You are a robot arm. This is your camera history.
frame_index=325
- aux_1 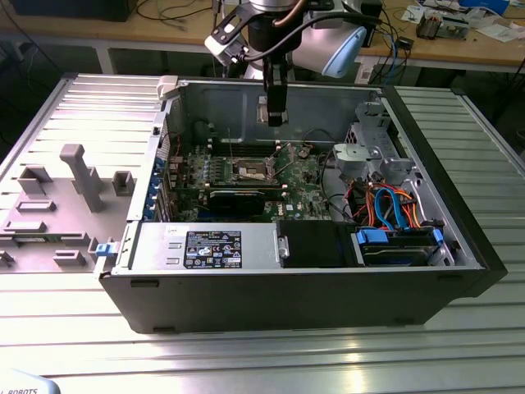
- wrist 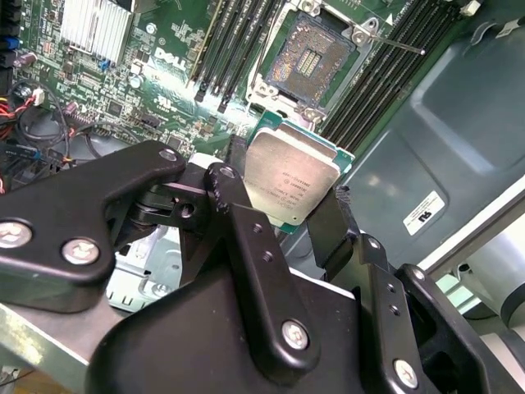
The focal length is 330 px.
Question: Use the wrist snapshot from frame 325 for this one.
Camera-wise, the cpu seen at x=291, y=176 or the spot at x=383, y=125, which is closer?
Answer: The cpu seen at x=291, y=176

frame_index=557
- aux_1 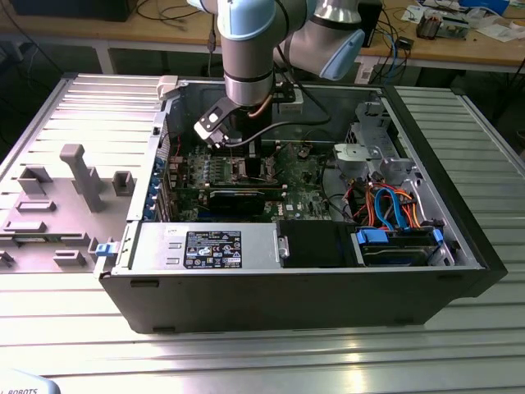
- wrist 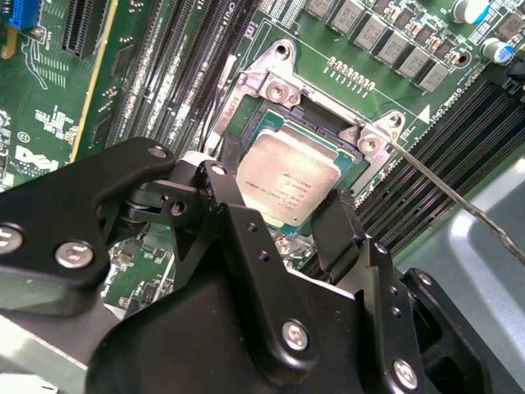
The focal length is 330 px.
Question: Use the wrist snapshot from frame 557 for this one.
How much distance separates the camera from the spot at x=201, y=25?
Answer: 4.6 inches

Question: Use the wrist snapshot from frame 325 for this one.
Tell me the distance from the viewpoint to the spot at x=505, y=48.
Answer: 8.2 inches

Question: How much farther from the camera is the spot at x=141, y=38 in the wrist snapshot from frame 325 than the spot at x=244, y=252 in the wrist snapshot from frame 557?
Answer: 7.0 inches

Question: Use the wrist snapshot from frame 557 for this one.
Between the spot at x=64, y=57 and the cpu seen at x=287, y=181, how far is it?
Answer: 4.0 inches

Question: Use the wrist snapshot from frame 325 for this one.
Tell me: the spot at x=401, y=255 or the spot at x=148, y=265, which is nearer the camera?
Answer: The spot at x=401, y=255

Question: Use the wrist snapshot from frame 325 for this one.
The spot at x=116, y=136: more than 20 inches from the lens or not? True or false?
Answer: False

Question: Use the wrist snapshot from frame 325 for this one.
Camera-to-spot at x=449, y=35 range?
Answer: 9.8 inches

